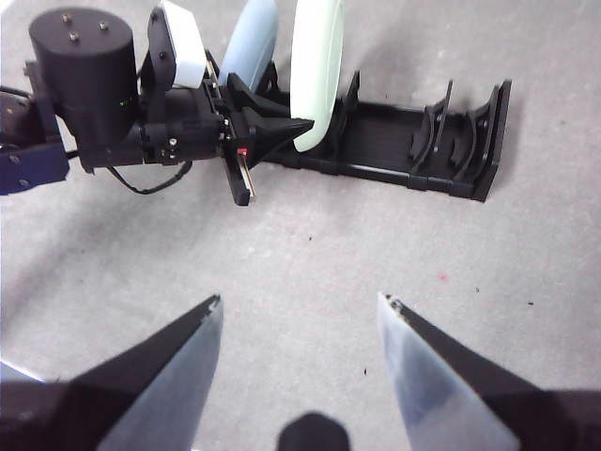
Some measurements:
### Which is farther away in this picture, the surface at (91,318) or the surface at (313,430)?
surface at (91,318)

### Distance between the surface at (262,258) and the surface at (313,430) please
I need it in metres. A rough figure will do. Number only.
0.20

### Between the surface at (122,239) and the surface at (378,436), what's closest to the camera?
surface at (378,436)

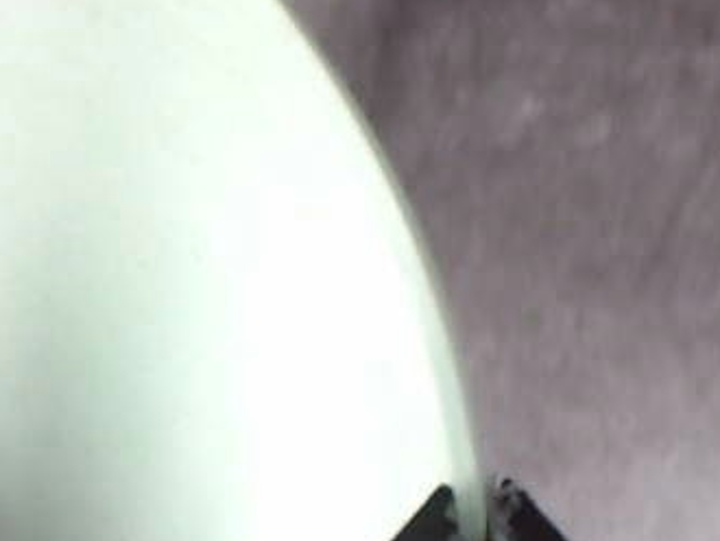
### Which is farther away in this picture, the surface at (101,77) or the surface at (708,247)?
surface at (708,247)

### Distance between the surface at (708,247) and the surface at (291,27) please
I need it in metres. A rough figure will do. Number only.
0.18

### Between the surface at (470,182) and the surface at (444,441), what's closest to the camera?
surface at (444,441)

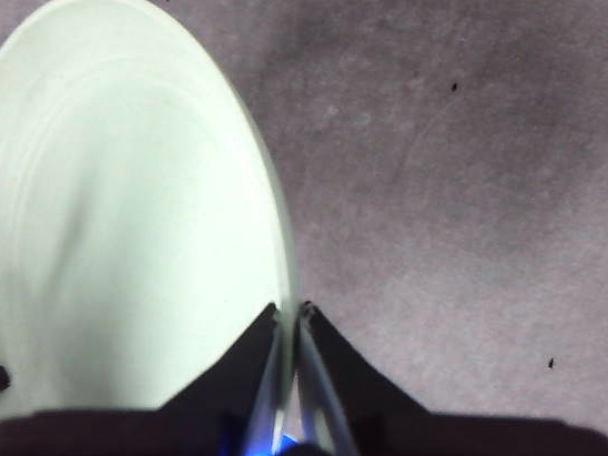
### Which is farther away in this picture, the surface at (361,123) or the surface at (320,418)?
surface at (361,123)

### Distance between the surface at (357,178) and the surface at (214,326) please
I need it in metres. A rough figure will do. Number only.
0.17

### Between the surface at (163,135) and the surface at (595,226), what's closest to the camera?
surface at (163,135)

